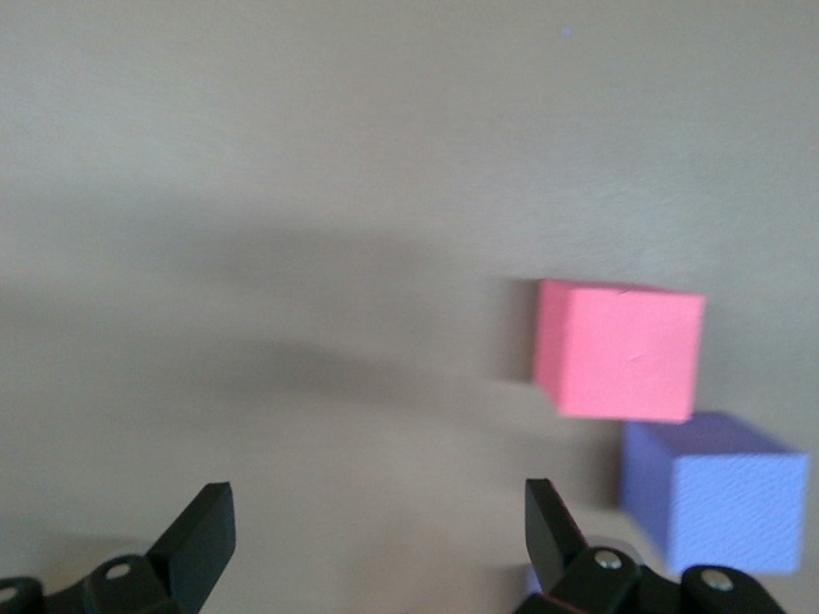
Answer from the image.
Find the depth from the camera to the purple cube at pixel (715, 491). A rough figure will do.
around 24 cm

